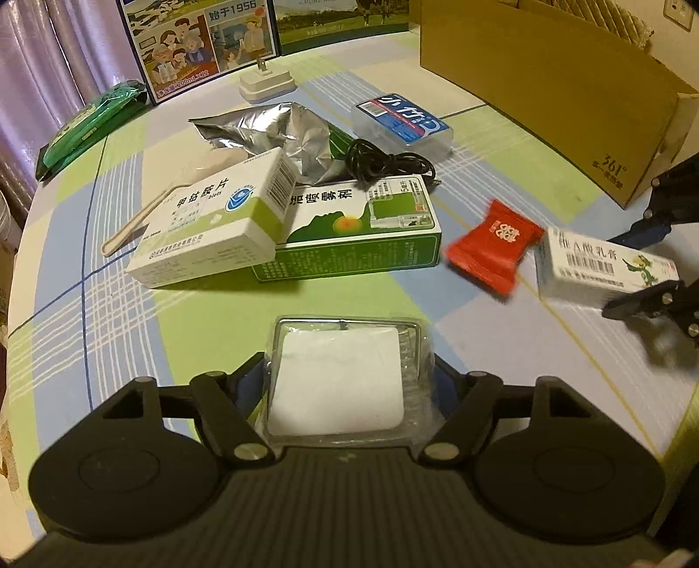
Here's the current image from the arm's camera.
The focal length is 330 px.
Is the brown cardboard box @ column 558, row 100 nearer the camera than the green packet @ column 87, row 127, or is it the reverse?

brown cardboard box

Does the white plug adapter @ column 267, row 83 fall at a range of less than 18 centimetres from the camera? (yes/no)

No.

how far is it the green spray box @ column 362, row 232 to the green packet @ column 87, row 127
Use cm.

47.1

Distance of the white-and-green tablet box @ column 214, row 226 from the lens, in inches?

6.4

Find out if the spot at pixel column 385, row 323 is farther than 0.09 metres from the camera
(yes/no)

Yes.

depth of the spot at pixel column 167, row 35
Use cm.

32.0

